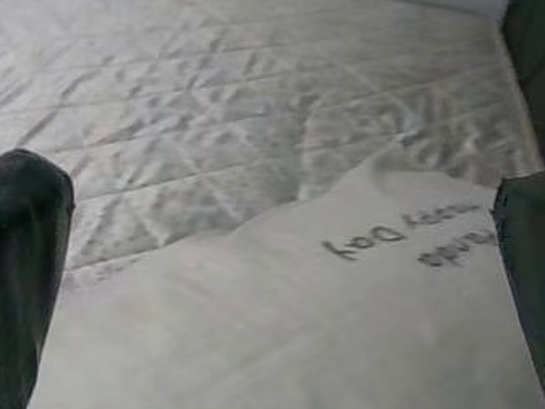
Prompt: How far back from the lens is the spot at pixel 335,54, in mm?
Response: 1087

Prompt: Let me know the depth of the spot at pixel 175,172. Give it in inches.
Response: 30.3

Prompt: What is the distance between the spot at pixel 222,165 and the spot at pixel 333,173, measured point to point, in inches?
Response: 5.5

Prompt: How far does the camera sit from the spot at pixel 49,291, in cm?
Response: 9.3

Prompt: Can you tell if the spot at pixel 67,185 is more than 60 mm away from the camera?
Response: yes

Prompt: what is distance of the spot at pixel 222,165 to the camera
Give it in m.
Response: 0.795

